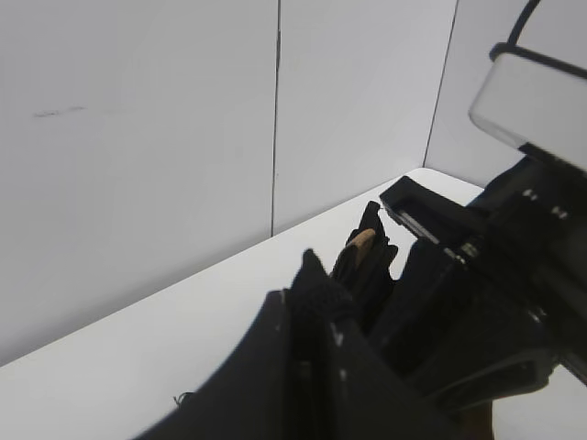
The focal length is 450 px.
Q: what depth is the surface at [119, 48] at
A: Depth: 14.2 in.
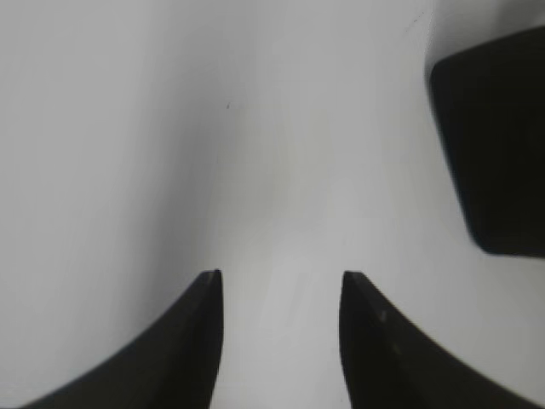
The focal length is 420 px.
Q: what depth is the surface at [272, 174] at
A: Depth: 11.3 in.
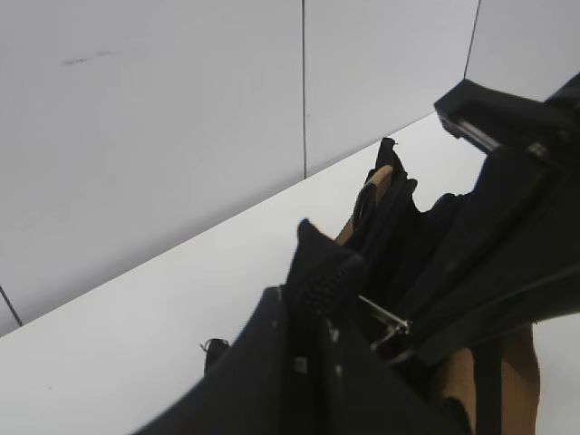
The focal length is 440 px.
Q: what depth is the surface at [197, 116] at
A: Depth: 17.3 in.
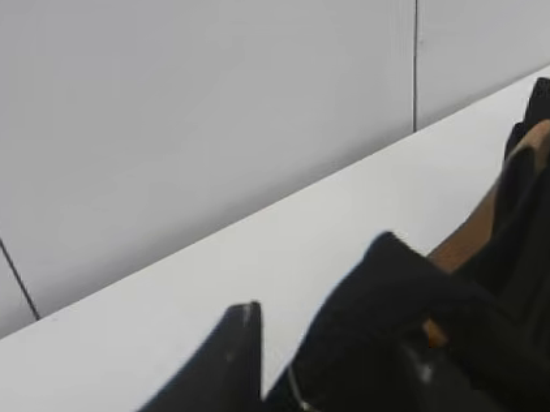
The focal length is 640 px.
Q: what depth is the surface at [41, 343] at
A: Depth: 16.6 in.
